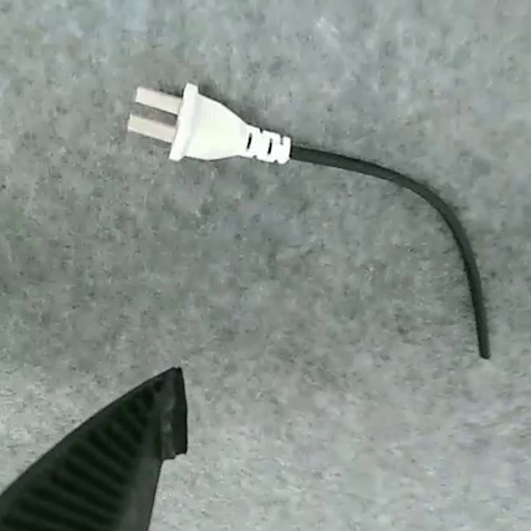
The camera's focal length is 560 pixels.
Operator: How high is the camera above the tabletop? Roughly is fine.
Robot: 199 mm
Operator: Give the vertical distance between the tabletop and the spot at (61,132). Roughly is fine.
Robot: 0 mm
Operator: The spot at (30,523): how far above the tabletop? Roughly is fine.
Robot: 138 mm
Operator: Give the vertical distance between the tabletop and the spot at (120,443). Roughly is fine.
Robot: 117 mm
